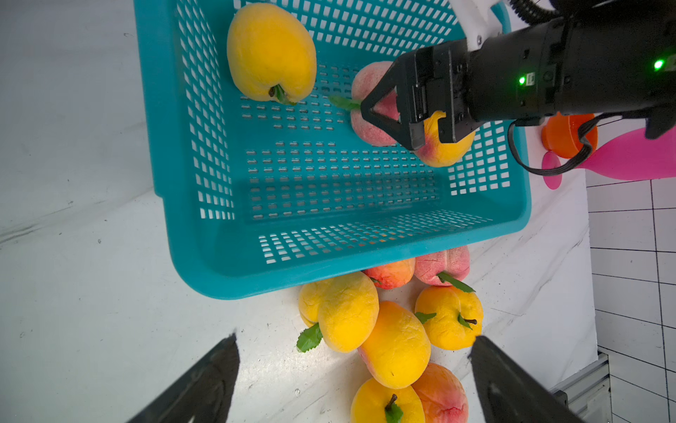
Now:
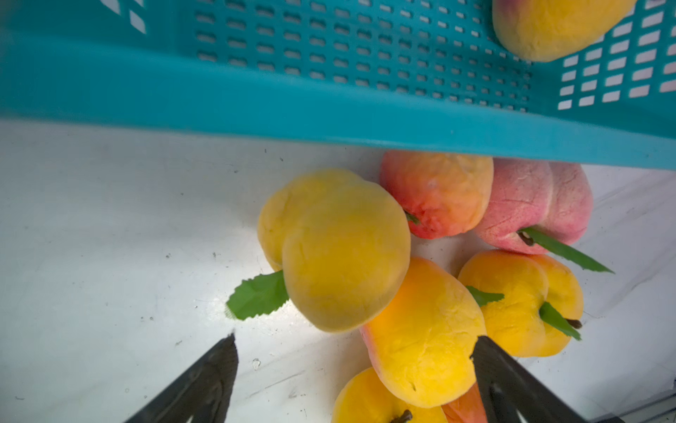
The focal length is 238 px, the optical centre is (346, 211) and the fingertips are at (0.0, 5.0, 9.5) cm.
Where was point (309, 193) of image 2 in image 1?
[326, 283]
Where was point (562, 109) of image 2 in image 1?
[453, 195]
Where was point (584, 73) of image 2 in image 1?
[458, 176]
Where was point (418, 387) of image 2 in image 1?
[395, 373]
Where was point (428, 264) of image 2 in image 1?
[390, 304]
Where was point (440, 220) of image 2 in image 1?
[392, 281]
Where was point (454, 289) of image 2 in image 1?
[405, 316]
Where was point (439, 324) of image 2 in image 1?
[399, 336]
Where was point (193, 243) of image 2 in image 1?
[255, 320]
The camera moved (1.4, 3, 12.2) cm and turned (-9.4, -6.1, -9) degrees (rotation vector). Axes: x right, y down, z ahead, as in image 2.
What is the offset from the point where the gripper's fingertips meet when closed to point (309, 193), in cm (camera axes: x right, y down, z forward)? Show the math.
Match in image 1: (326, 283)
Lens distortion: small, but non-square pixels can throw off triangulation
Depth ≈ 10.5 cm
Right of the camera = (x - centre x) × depth / focal length = (309 - 346) × 10.5 / 238 = -1.6 cm
Down from the camera = (y - centre y) × depth / focal length = (193 - 211) × 10.5 / 238 = -0.8 cm
From the fingertips = (right, down, depth) - fingertips = (-1.6, -0.8, 10.5) - (0.0, 5.0, 9.5) = (-1.6, -5.8, 1.0) cm
If I closed now, would that point be between the fingertips? no
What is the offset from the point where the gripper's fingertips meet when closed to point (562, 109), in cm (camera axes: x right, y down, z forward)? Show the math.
Match in image 1: (453, 195)
Lens distortion: small
Corrected for the turn = (453, 195) rotated by (9.4, 6.1, 9) degrees = (492, 174)
Shift in x = 492 - 562 = -70 px
Pixels from centre = 492 - 346 = 146 px
Depth = (focal length × move right - pixels from centre × move ahead) / shift = (238 × 1.4 - 146 × 12.2) / (-70) = (333.2 - 1781.2) / (-70) = -1448 / (-70) = 20.7 cm
Right of the camera ≈ 18.8 cm
Down from the camera ≈ -8.4 cm
From the fingertips = (right, down, depth) - fingertips = (18.8, -8.4, 20.7) - (0.0, 5.0, 9.5) = (18.8, -13.4, 11.2) cm
If I closed now, would that point be between the fingertips? no
